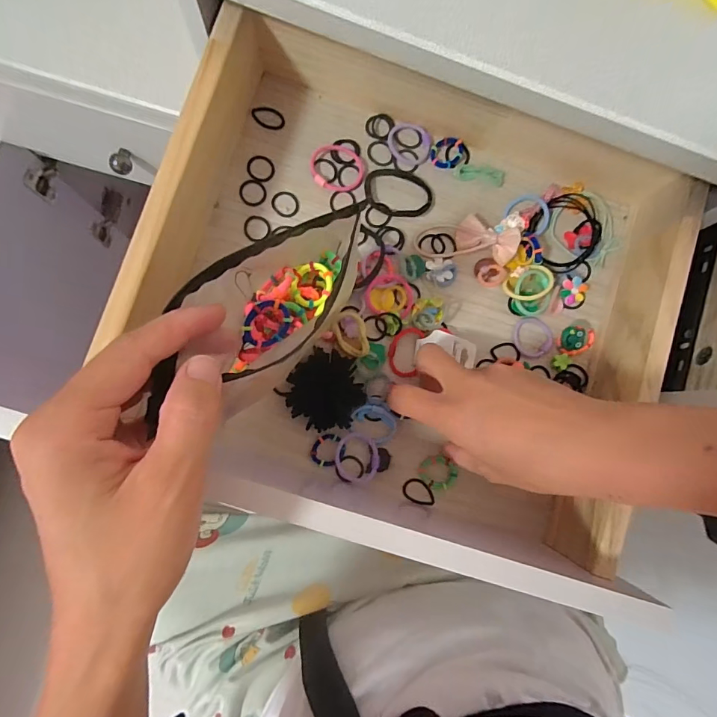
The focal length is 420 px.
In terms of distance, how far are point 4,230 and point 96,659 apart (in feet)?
2.006

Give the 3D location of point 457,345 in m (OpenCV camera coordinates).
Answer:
(0.076, -0.010, 0.318)

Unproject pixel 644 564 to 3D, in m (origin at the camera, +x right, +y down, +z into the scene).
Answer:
(0.507, 0.365, 0.723)

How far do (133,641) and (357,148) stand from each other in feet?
1.106

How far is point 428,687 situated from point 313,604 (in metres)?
0.139

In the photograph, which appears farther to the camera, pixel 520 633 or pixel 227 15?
pixel 520 633

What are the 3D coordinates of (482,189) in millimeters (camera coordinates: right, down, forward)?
(101, -136, 340)

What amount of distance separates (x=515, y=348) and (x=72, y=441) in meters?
0.293

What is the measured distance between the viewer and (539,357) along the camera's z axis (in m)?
0.330

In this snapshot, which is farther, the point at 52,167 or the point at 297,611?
the point at 52,167

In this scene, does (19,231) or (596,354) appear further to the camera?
(19,231)

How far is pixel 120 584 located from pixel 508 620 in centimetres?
31.7

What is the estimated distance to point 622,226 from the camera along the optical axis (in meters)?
0.351

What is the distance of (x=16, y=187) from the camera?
1.803 feet

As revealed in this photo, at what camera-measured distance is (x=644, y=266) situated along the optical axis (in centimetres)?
30.9

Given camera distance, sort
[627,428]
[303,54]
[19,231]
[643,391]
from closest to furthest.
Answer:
[627,428] < [643,391] < [303,54] < [19,231]

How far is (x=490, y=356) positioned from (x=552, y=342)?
0.168ft

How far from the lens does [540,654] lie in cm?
32.4

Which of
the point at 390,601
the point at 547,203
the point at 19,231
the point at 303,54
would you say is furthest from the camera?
the point at 19,231

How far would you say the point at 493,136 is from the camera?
0.328m

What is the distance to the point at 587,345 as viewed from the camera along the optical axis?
330 millimetres

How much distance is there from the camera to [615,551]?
258 millimetres

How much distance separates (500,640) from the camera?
0.322 meters
